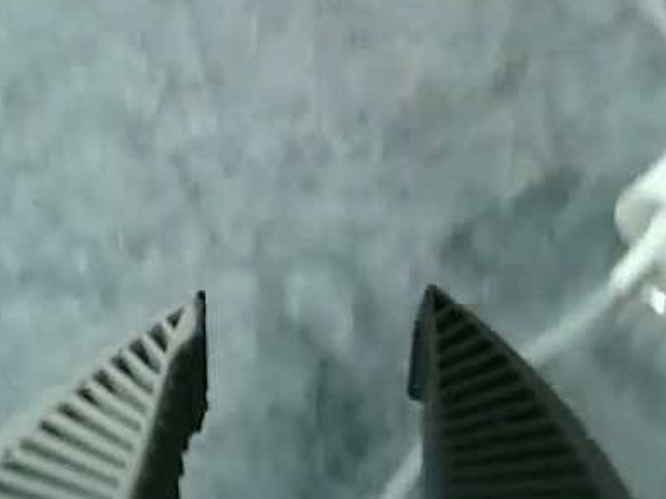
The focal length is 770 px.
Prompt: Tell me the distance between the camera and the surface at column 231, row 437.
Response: approx. 16 cm

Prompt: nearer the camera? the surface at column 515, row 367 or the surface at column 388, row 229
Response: the surface at column 515, row 367

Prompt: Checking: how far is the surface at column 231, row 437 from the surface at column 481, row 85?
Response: approx. 10 cm

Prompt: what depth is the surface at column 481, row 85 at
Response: approx. 18 cm

